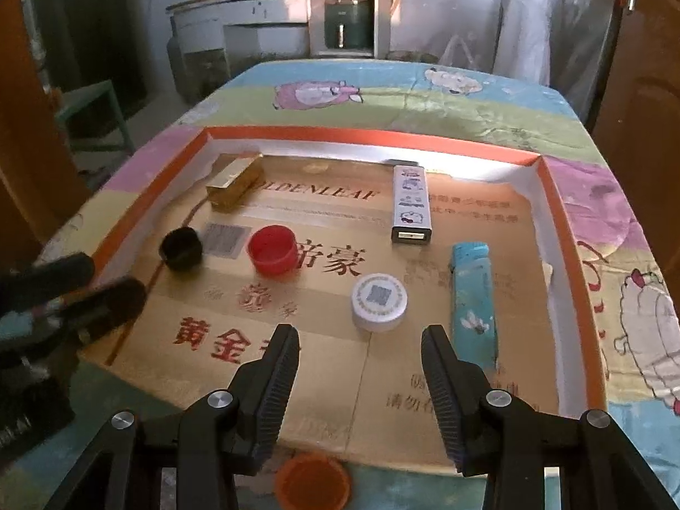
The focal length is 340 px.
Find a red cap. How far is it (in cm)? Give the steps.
Location: (272, 249)
Edge pixels: (249, 257), (297, 245)
Size in pixels = sqrt((297 - 249)**2 + (257 - 245)**2) = 49 px
True size ~ 3.0 cm
Depth = focal length * true size / size in pixels = 340 * 3.0 / 49 = 20.8 cm
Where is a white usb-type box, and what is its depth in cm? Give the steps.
Location: (411, 209)
Edge pixels: (393, 204), (429, 205)
Size in pixels = sqrt((429 - 393)**2 + (205 - 204)**2) = 36 px
True size ~ 2.4 cm
Depth = focal length * true size / size in pixels = 340 * 2.4 / 36 = 22.7 cm
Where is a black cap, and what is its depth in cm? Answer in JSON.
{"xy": [181, 249], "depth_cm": 19.9}
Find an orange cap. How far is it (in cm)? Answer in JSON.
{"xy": [312, 486], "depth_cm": 11.6}
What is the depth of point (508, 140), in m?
0.33
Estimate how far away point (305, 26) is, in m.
1.51
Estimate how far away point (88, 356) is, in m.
0.16
